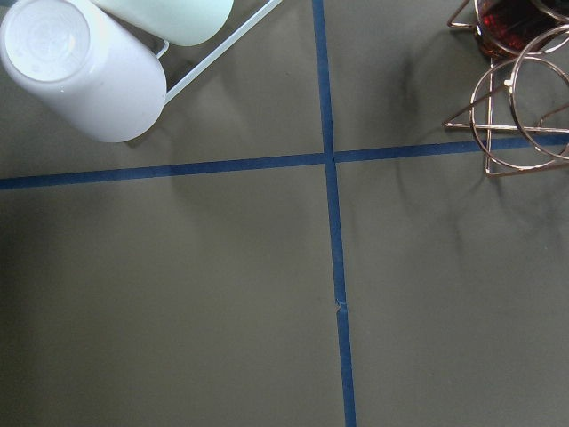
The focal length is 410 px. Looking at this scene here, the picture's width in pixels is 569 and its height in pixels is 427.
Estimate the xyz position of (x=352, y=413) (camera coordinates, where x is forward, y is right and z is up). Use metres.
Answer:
(0.378, 0.062, -0.180)

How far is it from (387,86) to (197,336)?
0.284m

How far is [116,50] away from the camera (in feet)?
0.739

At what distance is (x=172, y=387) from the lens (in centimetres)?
37.8

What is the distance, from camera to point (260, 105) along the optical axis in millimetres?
374

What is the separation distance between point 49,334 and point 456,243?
1.249 ft

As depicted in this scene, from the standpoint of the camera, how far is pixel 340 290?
37.6 cm

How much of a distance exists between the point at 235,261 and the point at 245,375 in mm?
105

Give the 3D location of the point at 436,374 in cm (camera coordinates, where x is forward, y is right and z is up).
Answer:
(37.6, 13.8, -14.5)

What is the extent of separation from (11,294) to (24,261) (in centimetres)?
3.3

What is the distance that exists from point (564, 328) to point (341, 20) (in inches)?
13.55

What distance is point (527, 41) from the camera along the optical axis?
1.080 ft

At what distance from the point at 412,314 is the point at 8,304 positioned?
1.215ft

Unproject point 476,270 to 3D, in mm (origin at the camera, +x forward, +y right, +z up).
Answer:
(375, 174, -50)

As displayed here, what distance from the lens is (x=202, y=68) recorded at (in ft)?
1.213

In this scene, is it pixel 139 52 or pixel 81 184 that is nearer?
pixel 139 52

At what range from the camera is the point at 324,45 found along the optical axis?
1.222ft

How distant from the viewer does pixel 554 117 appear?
371 mm

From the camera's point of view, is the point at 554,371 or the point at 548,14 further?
the point at 554,371

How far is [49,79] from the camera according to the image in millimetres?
211

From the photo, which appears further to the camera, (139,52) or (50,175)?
(50,175)
